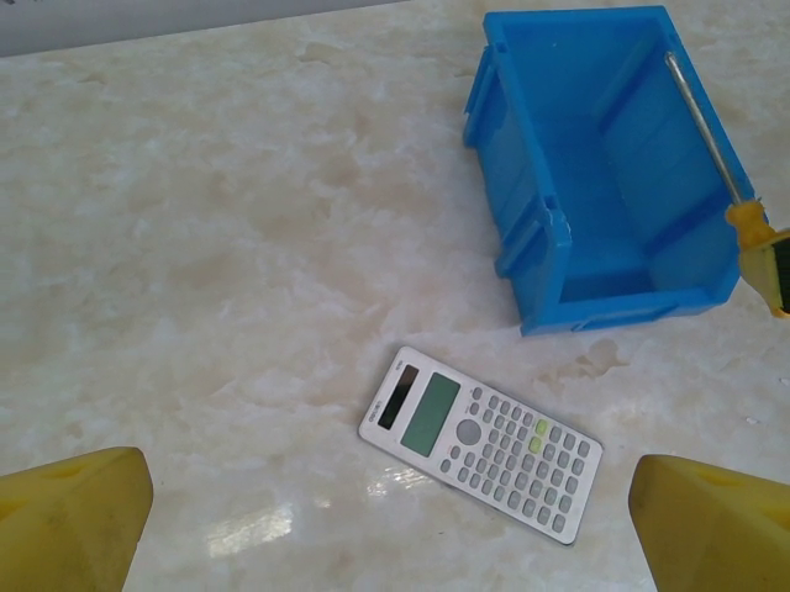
[request] After a horizontal flip of the image, would the silver shaft near x=670, y=58 sit on the right side of the calculator near x=462, y=432?
[reply] no
[request] An arrow drawn on the photo from the silver shaft near x=670, y=58 to the calculator near x=462, y=432 points which way horizontally, right or left?
[reply] left
[request] If a printer prints this photo starting from its top edge, which of the silver shaft near x=670, y=58 or the calculator near x=462, y=432 gets printed first?
[reply] the silver shaft
